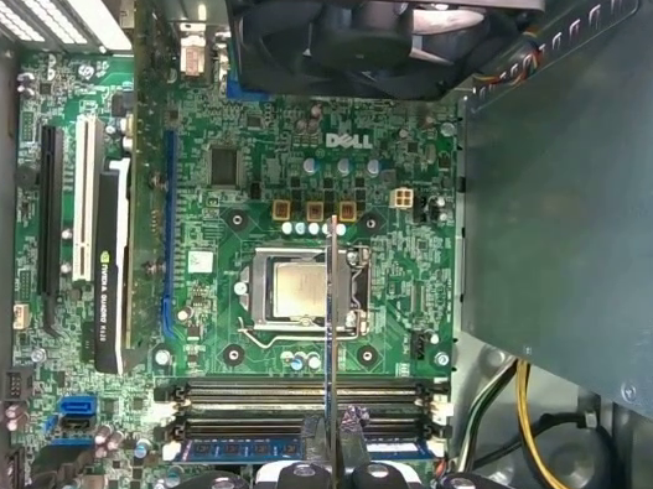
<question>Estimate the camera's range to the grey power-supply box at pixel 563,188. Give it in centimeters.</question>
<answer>around 20.0 centimeters</answer>
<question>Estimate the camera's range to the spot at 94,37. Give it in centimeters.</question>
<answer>around 24.1 centimeters</answer>
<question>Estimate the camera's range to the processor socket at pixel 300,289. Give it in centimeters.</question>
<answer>around 27.0 centimeters</answer>
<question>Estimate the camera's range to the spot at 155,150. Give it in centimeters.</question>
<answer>around 22.4 centimeters</answer>
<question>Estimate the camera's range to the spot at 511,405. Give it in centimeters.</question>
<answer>around 30.3 centimeters</answer>
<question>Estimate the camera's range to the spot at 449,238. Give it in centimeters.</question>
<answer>around 28.7 centimeters</answer>
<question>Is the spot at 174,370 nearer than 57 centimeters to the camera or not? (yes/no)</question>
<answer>yes</answer>
